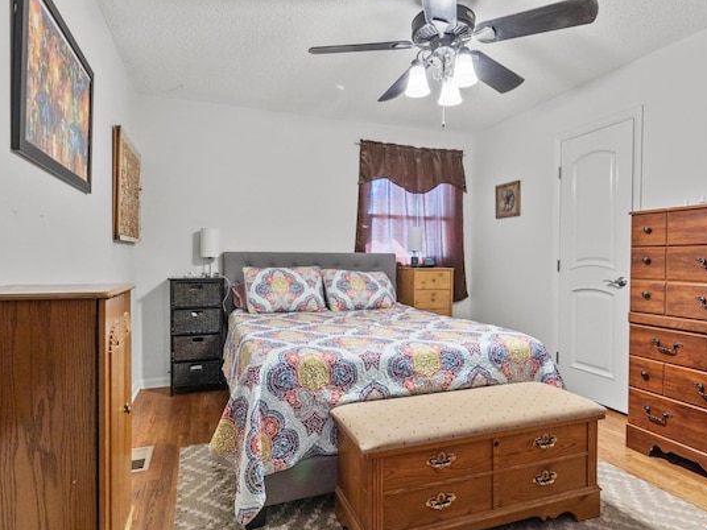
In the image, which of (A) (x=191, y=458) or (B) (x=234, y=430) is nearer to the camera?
(B) (x=234, y=430)

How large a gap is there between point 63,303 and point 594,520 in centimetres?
211

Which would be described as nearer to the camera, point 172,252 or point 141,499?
point 141,499

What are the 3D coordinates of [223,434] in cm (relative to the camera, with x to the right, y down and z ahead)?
(-58, 76, 197)

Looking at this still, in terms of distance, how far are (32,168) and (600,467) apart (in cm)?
293

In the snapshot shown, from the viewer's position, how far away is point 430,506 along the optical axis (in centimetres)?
161

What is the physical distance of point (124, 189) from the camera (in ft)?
9.67

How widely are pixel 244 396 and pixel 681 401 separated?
2.25 meters

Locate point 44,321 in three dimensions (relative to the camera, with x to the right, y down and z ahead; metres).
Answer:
(-0.70, 0.13, 1.02)

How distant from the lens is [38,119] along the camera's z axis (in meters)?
1.59

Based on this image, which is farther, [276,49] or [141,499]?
[276,49]

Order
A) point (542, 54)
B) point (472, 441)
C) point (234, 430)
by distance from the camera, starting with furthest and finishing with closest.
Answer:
point (542, 54) → point (234, 430) → point (472, 441)

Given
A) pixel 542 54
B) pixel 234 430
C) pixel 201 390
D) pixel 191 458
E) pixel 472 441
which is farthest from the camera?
pixel 201 390

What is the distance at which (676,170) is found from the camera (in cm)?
277

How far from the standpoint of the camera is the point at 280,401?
6.05ft

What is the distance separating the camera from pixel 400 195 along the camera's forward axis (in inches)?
178

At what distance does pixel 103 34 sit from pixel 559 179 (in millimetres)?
3429

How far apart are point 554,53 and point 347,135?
204 centimetres

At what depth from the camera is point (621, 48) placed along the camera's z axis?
2.81m

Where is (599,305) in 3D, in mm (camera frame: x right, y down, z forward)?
(1881, 307, 3293)

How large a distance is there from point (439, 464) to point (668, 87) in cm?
284

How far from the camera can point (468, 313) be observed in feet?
15.9

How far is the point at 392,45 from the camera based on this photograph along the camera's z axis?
2200 millimetres
